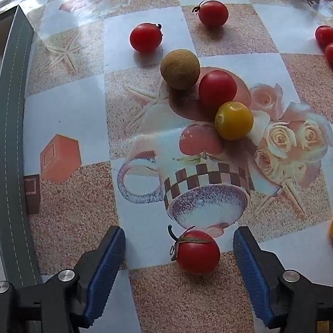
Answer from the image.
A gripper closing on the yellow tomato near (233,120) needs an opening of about 2 centimeters.
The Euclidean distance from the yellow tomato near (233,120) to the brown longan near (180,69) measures 4 centimeters.
